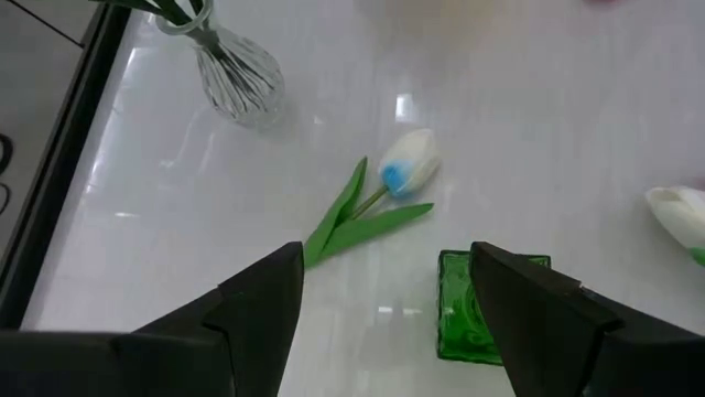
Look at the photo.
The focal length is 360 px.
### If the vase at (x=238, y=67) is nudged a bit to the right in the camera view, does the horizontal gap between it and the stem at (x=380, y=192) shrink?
yes

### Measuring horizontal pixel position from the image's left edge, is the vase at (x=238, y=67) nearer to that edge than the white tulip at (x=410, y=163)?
yes

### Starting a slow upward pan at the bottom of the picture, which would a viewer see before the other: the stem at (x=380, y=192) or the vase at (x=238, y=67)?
the stem

